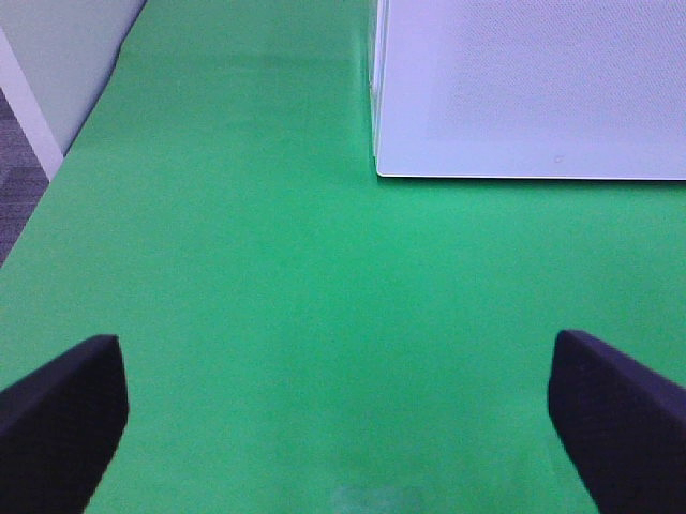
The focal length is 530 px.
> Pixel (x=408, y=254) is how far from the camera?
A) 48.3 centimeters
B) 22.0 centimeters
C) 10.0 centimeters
A)
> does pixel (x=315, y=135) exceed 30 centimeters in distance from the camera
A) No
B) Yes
B)
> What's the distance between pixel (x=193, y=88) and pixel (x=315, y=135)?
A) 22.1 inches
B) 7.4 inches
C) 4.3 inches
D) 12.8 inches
B)
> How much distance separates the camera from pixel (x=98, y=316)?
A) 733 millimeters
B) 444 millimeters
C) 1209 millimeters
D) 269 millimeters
B)
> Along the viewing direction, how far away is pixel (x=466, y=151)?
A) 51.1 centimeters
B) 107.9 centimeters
A)
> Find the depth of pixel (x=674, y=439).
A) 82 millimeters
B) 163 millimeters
A)
